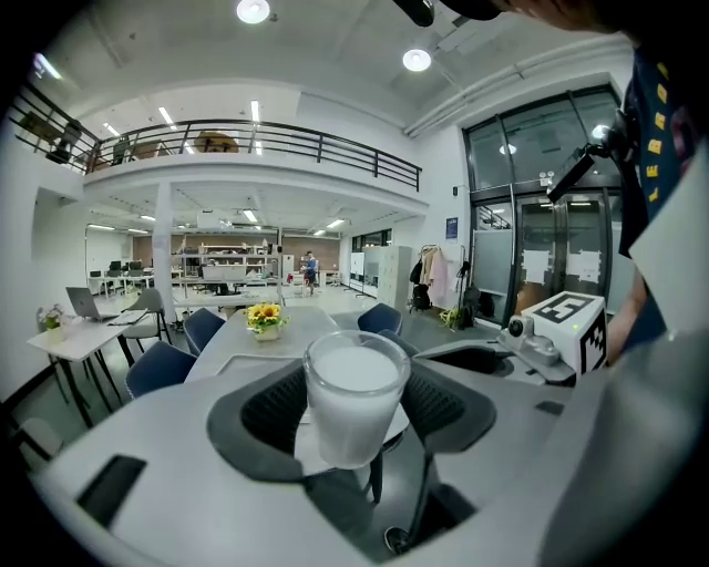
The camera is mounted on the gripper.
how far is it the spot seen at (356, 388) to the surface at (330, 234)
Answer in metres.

5.77 meters

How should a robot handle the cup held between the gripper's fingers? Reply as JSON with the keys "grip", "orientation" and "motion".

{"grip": "gentle but secure, around the sides", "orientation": "keep it upright", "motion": "slow and smooth, to avoid spilling anything inside"}

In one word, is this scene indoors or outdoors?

Indoors

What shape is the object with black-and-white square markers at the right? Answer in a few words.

Box-shaped, like a cube

